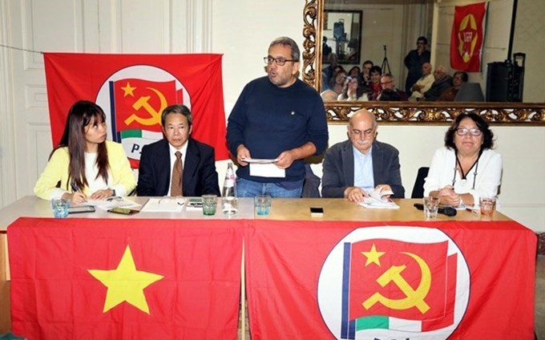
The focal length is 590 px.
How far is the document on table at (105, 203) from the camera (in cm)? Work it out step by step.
Endpoints: (77, 205), (137, 203)
True span ≈ 29.6 cm
Apparent span = sqrt((137 - 77)^2 + (205 - 203)^2) = 60 px
Depth = focal length * true span / apparent span = 590 * 29.6 / 60 = 291.1 cm
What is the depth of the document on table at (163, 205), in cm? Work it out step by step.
Endpoints: (143, 205), (184, 205)
True span ≈ 20.0 cm
Apparent span = 184 - 143 = 41 px
Depth = focal length * true span / apparent span = 590 * 20.0 / 41 = 287.8 cm
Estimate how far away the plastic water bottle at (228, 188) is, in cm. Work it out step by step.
Endpoints: (228, 162), (230, 215)
True span ≈ 25.6 cm
Apparent span = sqrt((230 - 228)^2 + (215 - 162)^2) = 53 px
Depth = focal length * true span / apparent span = 590 * 25.6 / 53 = 285.0 cm
